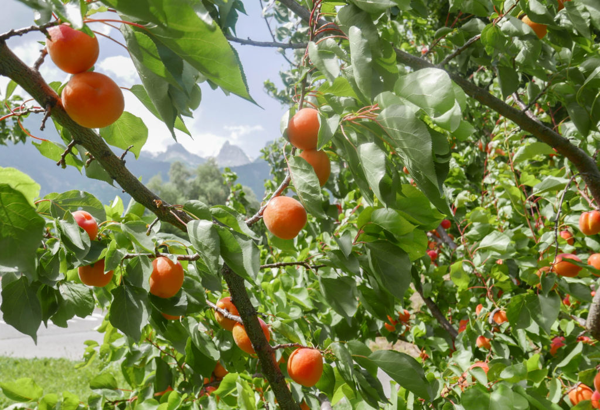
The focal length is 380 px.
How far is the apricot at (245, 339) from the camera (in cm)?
75.3
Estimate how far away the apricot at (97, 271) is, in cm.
63.3
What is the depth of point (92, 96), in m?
0.45
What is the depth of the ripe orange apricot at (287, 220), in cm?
55.5
